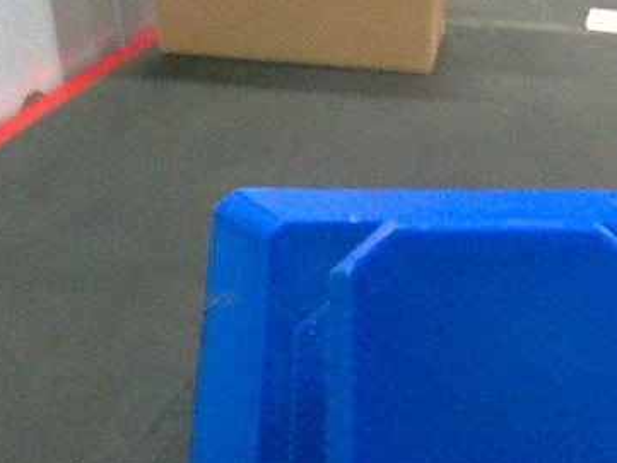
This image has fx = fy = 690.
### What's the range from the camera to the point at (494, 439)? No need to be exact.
6 cm

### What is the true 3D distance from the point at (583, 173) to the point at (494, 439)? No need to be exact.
77 cm

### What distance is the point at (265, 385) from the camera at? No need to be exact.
6 cm

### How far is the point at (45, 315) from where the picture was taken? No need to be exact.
57 cm

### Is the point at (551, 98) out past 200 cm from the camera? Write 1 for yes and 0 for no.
0

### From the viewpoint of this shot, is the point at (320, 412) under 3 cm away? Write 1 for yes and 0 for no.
0

